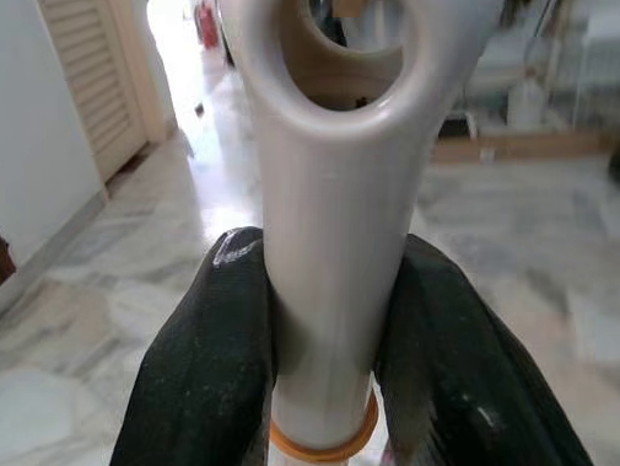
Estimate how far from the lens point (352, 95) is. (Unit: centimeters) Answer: 7.0 centimeters
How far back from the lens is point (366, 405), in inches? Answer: 4.0 inches
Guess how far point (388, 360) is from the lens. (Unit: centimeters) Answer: 8.0 centimeters
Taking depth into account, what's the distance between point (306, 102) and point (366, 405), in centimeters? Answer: 6.6 centimeters
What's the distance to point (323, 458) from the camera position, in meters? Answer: 0.106 meters
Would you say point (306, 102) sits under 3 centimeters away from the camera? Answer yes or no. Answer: no
